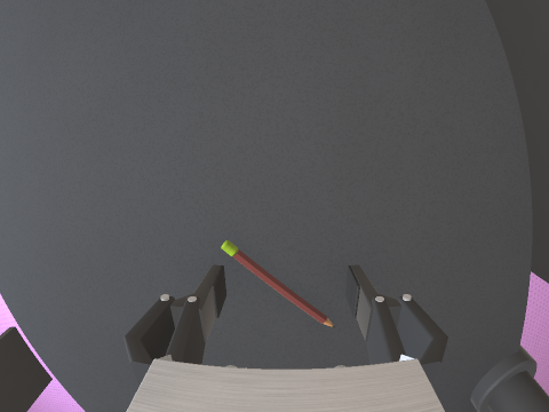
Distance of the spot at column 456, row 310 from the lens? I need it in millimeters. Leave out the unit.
190

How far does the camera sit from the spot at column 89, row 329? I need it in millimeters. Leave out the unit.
210

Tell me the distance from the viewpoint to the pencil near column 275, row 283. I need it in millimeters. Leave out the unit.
180

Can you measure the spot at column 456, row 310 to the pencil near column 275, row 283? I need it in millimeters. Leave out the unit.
154

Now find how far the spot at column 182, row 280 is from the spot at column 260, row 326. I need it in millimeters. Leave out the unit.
66

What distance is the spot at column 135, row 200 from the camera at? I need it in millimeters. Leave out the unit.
177

